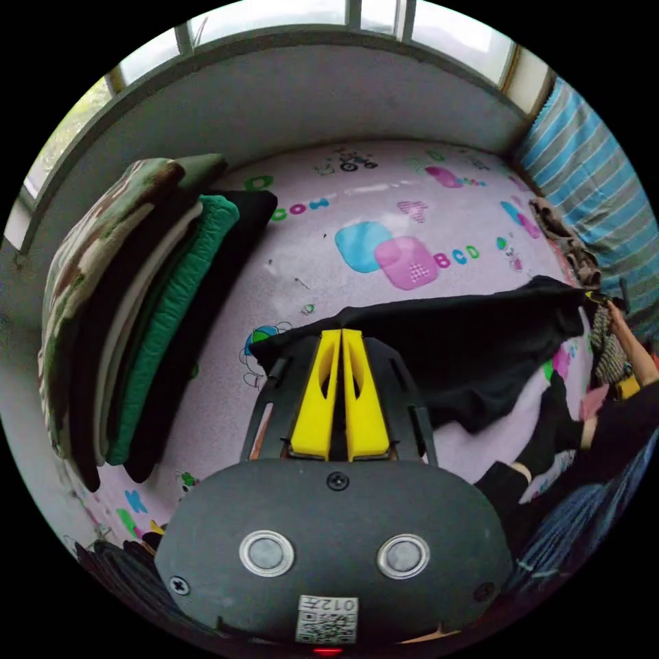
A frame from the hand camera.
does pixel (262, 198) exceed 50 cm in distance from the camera No
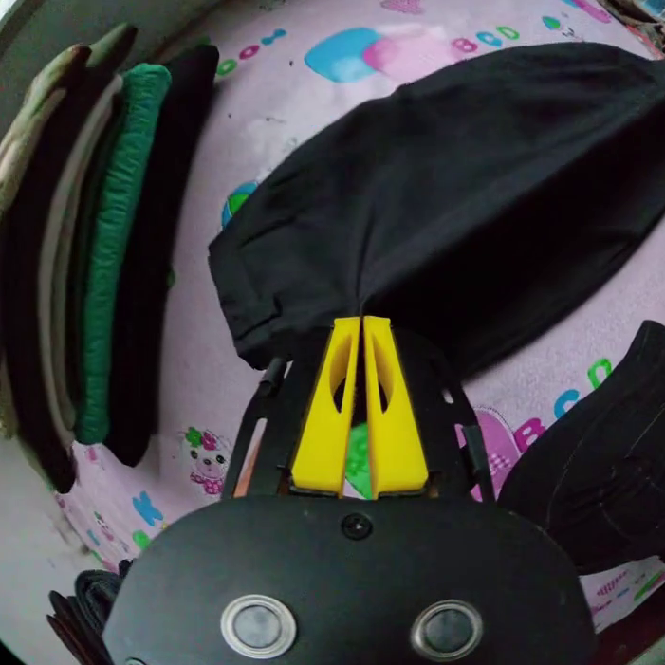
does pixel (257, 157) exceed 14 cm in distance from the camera Yes
